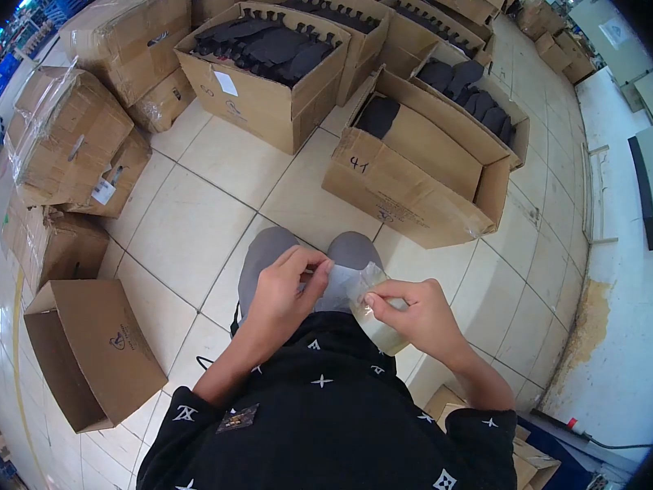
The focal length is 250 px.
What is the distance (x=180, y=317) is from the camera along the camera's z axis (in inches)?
29.56

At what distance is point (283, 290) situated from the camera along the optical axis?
0.832ft

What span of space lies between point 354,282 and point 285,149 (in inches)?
26.26

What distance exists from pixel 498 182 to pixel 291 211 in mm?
658

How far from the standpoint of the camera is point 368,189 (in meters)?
0.670

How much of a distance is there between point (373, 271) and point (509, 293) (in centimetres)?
101.1

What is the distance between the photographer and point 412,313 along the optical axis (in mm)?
255

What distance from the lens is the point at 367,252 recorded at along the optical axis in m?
0.739

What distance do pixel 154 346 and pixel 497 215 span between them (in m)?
1.176

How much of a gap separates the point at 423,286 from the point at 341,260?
18.28 inches

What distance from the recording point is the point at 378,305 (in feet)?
0.895

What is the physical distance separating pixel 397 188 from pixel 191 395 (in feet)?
2.035

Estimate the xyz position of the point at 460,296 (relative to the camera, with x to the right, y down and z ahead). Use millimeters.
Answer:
(533, 198, 877)

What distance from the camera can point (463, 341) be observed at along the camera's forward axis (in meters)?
0.242

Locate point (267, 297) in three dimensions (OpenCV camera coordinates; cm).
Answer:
(-6.2, 5.6, 25.5)

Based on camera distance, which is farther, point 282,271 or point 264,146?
point 264,146

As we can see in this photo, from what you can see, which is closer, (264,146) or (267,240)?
(267,240)

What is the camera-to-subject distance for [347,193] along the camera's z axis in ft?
2.490

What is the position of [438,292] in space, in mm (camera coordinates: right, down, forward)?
(126, 52, 257)

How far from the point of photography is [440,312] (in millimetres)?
246

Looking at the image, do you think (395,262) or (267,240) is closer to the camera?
(267,240)
